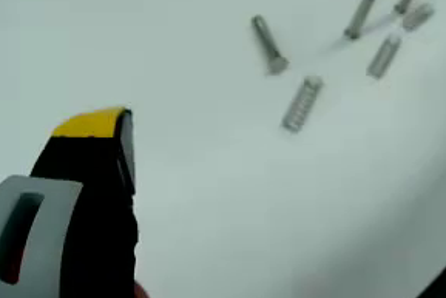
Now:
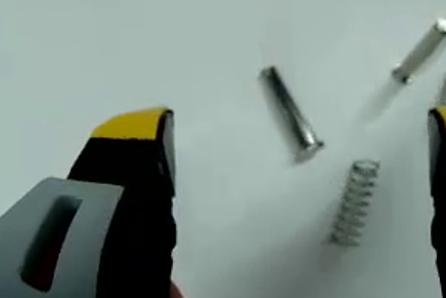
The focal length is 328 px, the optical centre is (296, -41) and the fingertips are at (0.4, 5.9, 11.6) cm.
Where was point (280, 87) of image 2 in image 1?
[261, 26]
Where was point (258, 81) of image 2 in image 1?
[249, 26]
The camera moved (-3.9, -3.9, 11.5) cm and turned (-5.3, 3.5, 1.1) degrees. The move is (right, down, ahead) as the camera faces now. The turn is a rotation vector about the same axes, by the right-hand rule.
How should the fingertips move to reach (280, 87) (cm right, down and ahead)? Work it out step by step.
In image 1: (261, 26)
Lens distortion: small
Without the rotation = (261, 26) rotated by (5.3, -3.5, -1.1) degrees = (242, -4)
Shift in y = -4 − 87 = -91 px
Pixels from centre = -4 − (-41) = 37 px
Depth = (focal length × move down − pixels from centre × move ahead) / shift = (328 × (-3.9) − 37 × 11.5) / (-91) = (-1279.2 − 425.5) / (-91) = -1704.7 / (-91) = 18.7 cm
Right of the camera ≈ -1.0 cm
Down from the camera ≈ 7.7 cm
From the fingertips = (right, down, depth) − fingertips = (-1.0, 7.7, 18.7) − (0.4, 5.9, 11.6) = (-1.4, 1.8, 7.1) cm
Between the fingers? no
